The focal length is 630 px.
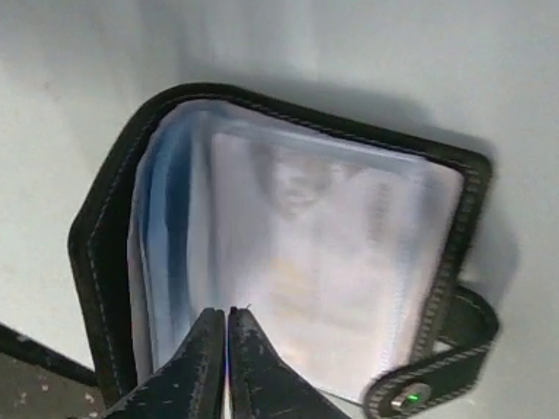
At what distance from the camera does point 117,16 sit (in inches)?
7.00

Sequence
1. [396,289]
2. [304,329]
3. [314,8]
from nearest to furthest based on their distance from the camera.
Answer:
[314,8], [396,289], [304,329]

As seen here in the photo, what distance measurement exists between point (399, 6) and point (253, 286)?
0.310 feet

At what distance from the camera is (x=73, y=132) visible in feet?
0.689

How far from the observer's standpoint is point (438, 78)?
14.9 cm

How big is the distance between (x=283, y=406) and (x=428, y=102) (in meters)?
0.091

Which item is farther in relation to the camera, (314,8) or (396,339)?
(396,339)

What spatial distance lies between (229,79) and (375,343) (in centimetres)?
8.8

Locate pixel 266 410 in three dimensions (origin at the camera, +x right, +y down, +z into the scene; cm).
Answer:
(-0.2, 2.8, 8.4)

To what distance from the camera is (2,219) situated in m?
0.257

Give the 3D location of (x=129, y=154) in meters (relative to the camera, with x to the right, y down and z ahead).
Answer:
(-0.040, -0.014, 0.164)

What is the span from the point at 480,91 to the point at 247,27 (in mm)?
59

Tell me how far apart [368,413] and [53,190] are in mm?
140

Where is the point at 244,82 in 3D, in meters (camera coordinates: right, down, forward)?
(-0.010, -0.034, 0.171)

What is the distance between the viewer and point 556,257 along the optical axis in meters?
0.160

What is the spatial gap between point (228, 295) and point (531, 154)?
98 millimetres

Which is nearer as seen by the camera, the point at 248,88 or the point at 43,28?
the point at 248,88

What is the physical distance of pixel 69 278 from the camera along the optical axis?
25.7cm

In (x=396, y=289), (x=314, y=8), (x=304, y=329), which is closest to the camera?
(x=314, y=8)

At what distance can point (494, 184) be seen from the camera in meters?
0.157

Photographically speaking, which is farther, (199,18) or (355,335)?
(355,335)

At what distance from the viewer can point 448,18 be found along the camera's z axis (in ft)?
0.464

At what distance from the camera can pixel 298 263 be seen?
0.613 feet
